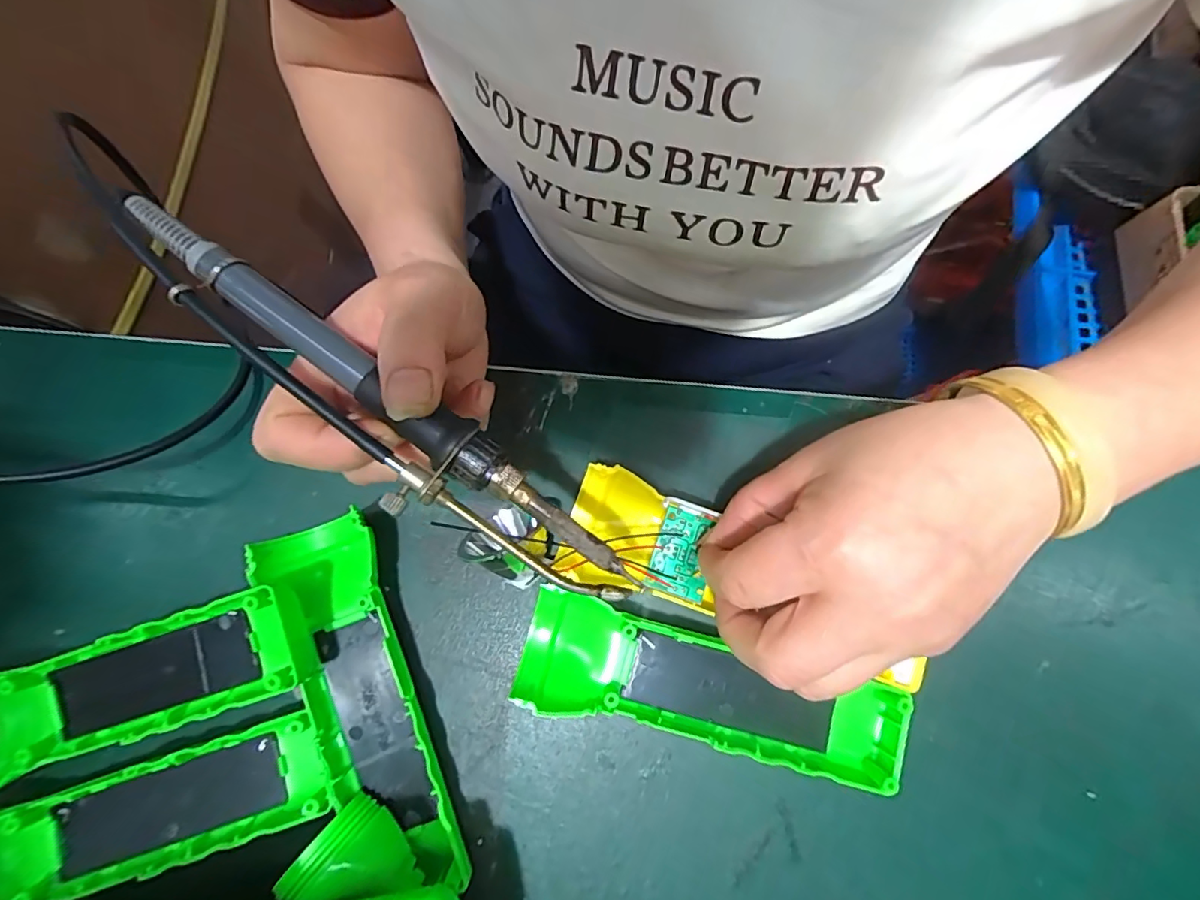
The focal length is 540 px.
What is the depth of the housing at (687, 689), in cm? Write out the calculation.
Edge pixels: (524, 641), (906, 752)
True size across the view ≈ 17.2 cm
Size in the image = sqrt((906 - 524)^2 + (752 - 641)^2) = 398 px
Distance = focal length * true size / size in the image = 540 * 17.2 / 398 = 23.3 cm
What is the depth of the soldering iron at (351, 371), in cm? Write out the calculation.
Edge pixels: (70, 157), (632, 593)
True size across the view ≈ 23.8 cm
Size in the image = sqrt((632 - 70)^2 + (593 - 157)^2) = 711 px
Distance = focal length * true size / size in the image = 540 * 23.8 / 711 = 18.1 cm
